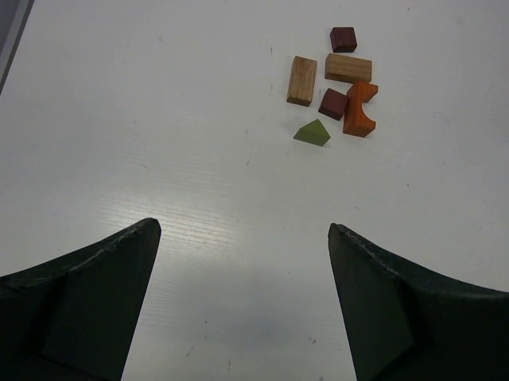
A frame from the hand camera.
1. Straight-line distance, the reddish-brown cube located at (332, 106) to the light brown rectangle located at (301, 86) (cm)?
4.6cm
2. How long would the light brown rectangle located at (301, 86) be if I held it up to a ruler (cm)?
6.1cm
3. Measure the width of the reddish-brown cube located at (332, 106) from the image. I need it in cm.
3.1cm
4. Not the length, the width: how wide is the dark brown cube located at (343, 41) (cm)?
3.3cm
